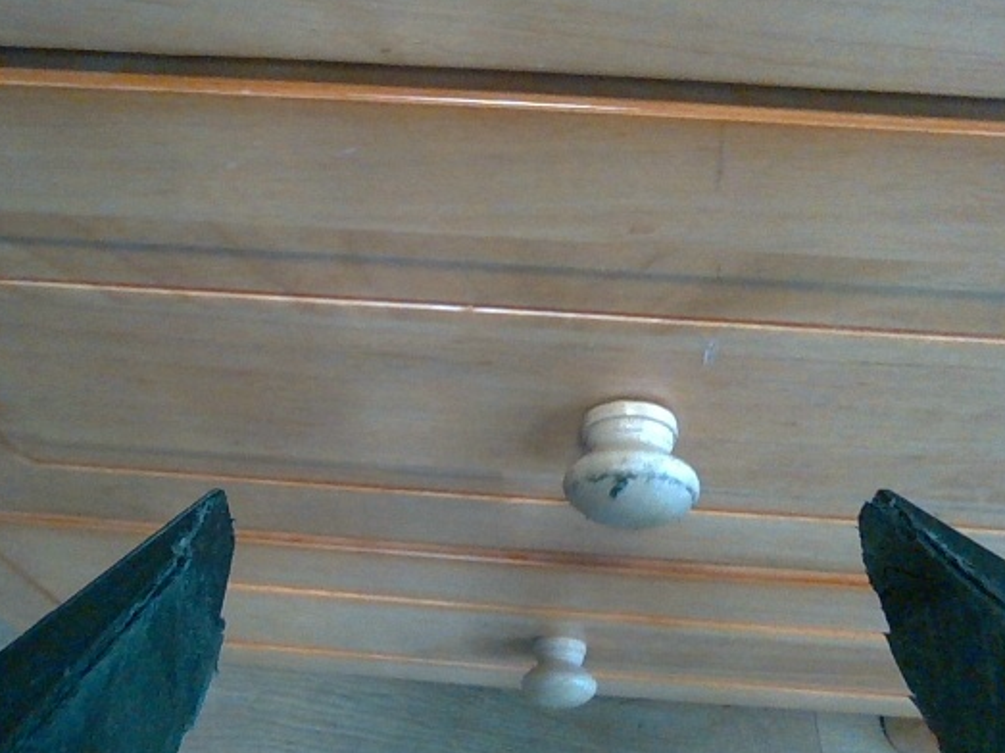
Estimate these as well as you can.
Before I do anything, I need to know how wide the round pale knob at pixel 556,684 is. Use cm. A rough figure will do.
Best guess: 2 cm.
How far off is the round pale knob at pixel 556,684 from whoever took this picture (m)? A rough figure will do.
0.25 m or so.
